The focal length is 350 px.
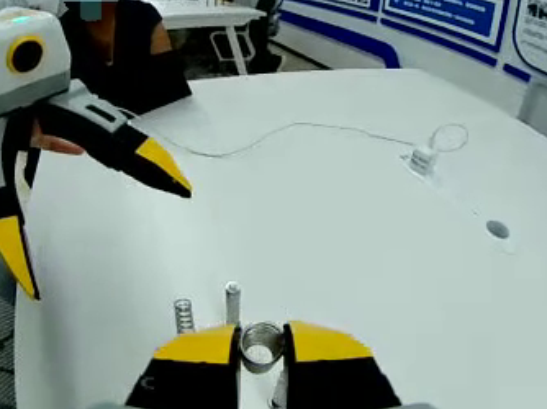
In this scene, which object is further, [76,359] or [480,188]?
[480,188]

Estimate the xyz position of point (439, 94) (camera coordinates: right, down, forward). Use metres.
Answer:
(0.501, -0.318, 0.912)

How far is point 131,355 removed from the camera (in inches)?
10.24

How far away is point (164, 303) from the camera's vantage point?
0.310 m

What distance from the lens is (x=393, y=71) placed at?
105.6 cm

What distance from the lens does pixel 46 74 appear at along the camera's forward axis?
187mm

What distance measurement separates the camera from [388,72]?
1.024 meters

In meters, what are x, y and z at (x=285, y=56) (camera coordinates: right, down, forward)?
(0.159, -1.821, 3.994)

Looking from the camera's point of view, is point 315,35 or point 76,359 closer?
point 76,359

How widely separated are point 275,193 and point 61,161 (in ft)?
1.151

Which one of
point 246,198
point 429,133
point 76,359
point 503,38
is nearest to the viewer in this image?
point 76,359

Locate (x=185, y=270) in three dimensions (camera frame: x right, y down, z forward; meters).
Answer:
(-0.089, 0.070, 0.345)

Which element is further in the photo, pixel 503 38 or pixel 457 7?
pixel 457 7

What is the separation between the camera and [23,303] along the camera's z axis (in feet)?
0.907

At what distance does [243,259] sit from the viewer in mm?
366

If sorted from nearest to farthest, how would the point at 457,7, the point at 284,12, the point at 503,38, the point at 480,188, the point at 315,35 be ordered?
the point at 480,188
the point at 503,38
the point at 457,7
the point at 315,35
the point at 284,12

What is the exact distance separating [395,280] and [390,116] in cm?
46.8

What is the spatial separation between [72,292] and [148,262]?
8.8 cm

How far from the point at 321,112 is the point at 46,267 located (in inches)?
23.06

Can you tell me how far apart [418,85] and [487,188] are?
55.8 centimetres

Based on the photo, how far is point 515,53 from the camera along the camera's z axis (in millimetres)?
1631

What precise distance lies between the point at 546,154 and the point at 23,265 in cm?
97.1

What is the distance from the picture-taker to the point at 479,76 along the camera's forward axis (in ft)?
6.407
